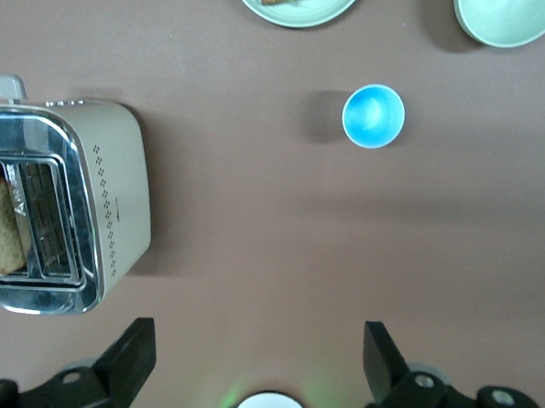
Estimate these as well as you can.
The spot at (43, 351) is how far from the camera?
Around 69.2 cm
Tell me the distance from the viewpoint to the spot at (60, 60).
Around 51.9 cm
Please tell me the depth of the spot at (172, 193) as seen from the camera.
Around 57.4 cm
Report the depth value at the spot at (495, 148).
Around 52.1 cm
